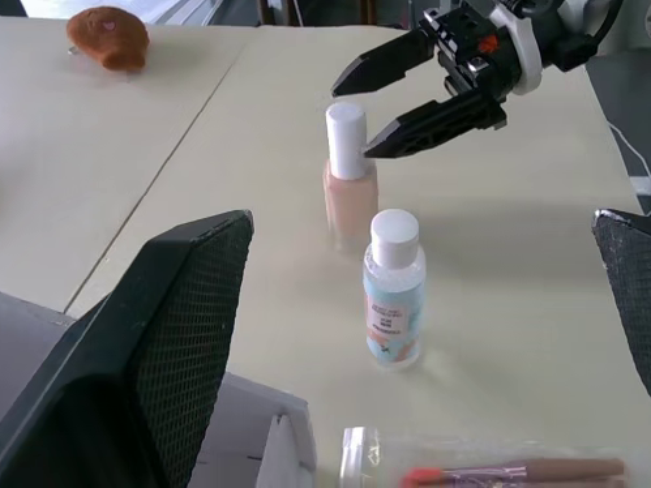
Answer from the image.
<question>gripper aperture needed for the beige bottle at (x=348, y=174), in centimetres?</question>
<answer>Best guess: 3.3 centimetres.</answer>
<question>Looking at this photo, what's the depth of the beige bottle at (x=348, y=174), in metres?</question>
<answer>Its depth is about 0.318 metres.</answer>
